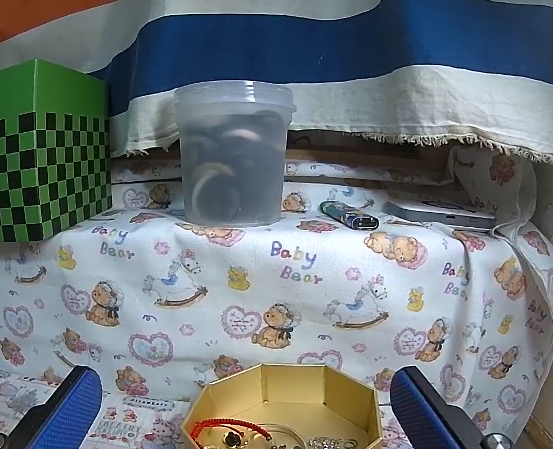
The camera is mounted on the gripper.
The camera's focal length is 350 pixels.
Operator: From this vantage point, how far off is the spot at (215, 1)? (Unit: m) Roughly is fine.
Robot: 0.24
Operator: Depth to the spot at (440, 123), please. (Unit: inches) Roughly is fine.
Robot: 8
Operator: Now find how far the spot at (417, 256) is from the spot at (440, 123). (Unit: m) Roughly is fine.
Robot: 0.09
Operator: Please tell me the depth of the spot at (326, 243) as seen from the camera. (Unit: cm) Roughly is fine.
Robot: 23
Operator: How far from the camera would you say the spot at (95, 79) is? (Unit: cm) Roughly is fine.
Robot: 27
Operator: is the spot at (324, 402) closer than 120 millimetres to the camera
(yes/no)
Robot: no
